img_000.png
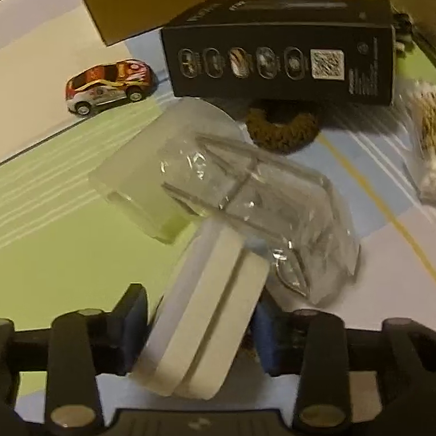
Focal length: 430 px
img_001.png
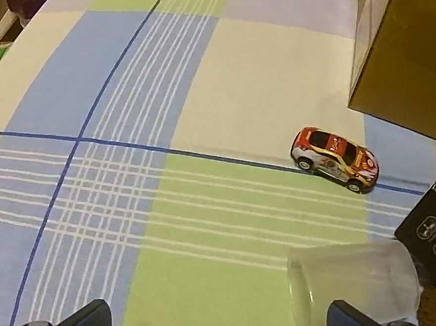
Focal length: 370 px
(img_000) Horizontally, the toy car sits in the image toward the left.
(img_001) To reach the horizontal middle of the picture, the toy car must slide left.
